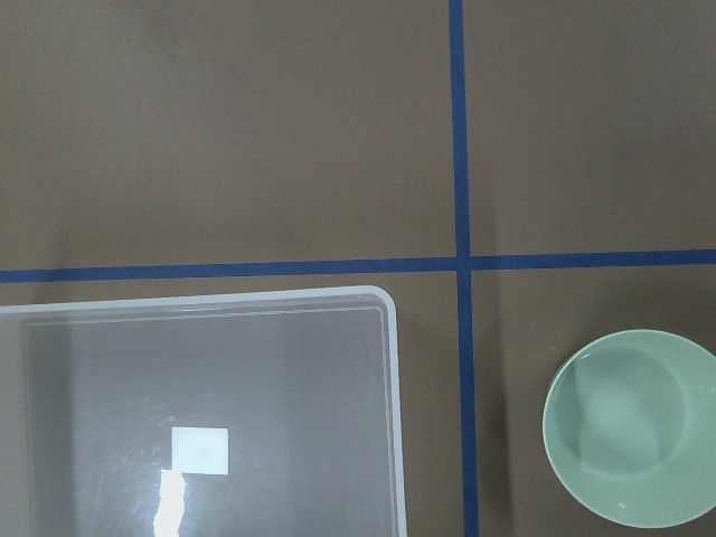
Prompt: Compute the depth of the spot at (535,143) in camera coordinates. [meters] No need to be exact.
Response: 0.37

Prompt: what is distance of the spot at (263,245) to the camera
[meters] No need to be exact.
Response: 0.39

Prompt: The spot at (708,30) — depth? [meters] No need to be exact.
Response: 0.35

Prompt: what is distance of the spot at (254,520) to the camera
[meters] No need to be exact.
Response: 0.39

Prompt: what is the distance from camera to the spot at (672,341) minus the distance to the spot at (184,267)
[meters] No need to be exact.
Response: -0.08

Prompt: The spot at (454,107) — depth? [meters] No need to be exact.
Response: 0.38

